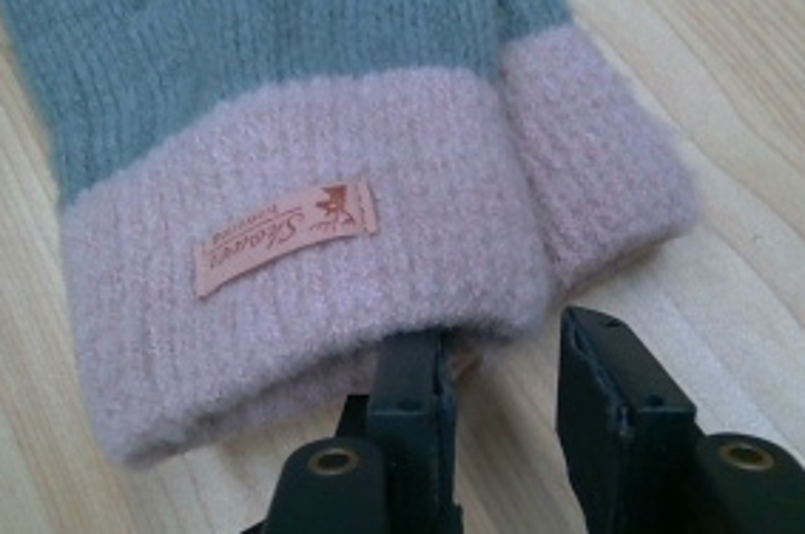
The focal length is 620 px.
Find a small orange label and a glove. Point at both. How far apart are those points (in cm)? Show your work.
Small orange label: pixel (322, 214), depth ≈ 10.7 cm
Glove: pixel (263, 100), depth ≈ 11.7 cm
Difference across the image ≈ 2.7 cm
Depth difference = 11.7 − 10.7 = 1.0 cm
Distance = √(difference across the image² + depth difference²) = √(2.7² + 1.0²) = 2.9 cm
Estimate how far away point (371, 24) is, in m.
0.126
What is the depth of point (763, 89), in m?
0.143
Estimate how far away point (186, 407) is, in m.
0.105
